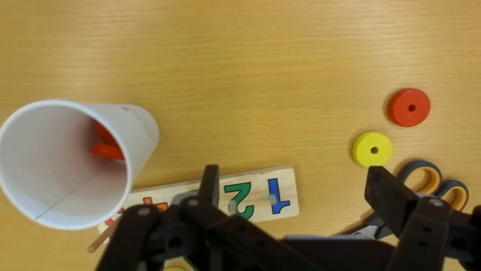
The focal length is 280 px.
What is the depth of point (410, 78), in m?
0.264
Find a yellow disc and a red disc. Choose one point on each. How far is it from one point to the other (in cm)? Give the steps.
Yellow disc: pixel (373, 147), depth ≈ 27.9 cm
Red disc: pixel (410, 104), depth ≈ 26.2 cm
Difference across the image ≈ 5.0 cm
Depth difference = 27.9 - 26.2 = 1.7 cm
Total distance = √(difference across the image² + depth difference²) = √(5.0² + 1.7²) = 5.3 cm
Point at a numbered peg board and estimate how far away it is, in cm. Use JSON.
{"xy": [246, 187], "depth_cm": 28.5}
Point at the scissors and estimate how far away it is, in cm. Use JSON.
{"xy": [373, 229], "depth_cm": 29.7}
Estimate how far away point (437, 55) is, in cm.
25.8
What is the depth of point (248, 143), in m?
0.284
